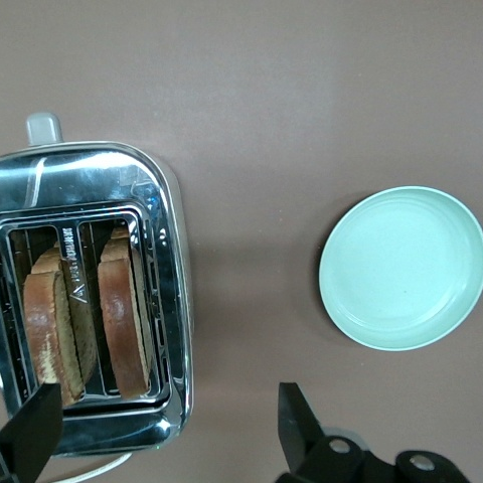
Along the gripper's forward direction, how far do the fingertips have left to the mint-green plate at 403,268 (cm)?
30.7 cm
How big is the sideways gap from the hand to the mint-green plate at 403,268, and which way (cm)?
right 26.1 cm
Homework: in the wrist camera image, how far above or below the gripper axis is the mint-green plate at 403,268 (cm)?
up 0.9 cm
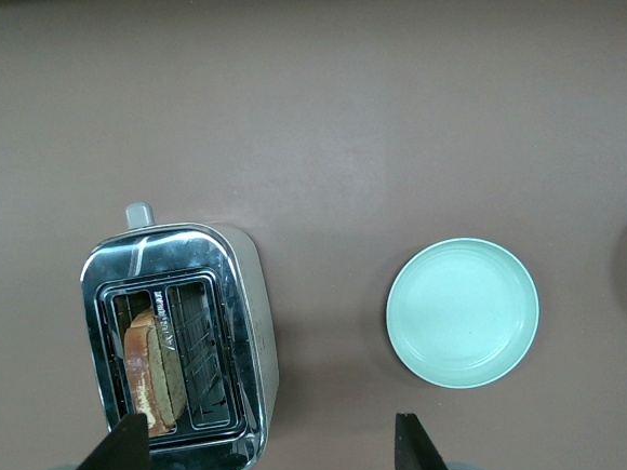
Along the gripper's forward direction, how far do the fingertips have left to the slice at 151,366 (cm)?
18.9 cm
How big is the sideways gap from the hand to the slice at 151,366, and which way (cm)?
left 11.6 cm
